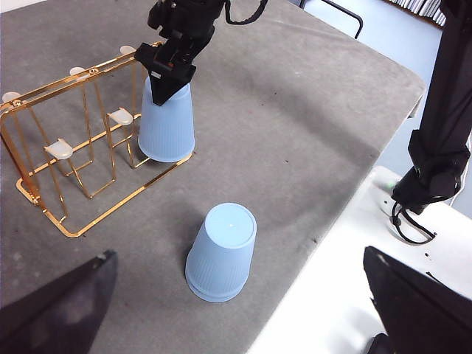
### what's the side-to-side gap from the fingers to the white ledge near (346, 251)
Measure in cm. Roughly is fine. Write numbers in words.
sixteen centimetres right

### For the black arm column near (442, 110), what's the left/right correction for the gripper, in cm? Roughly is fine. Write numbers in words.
twenty-six centimetres right

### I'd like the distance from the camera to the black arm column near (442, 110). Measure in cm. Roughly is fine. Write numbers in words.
forty-four centimetres

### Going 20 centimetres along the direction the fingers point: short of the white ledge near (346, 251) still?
yes

